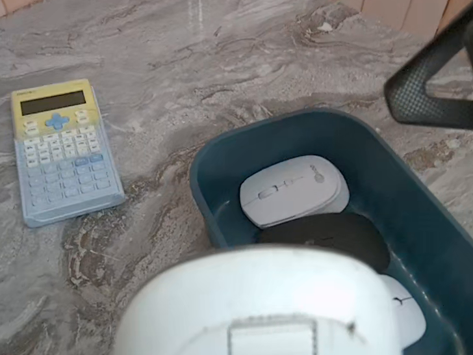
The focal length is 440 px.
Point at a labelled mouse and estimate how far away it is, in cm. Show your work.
Pixel: (344, 231)
Endpoints: (283, 222), (387, 248)
Size in the image = sqrt((387 - 283)**2 + (248 - 222)**2) = 107 px
Physical size ~ 9.0 cm
Depth = focal length * physical size / size in the image = 440 * 9.0 / 107 = 37.0 cm
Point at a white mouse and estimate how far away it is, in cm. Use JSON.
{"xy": [412, 331], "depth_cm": 31.6}
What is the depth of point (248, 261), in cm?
7.2
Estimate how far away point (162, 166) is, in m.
0.414
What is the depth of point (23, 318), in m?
0.315
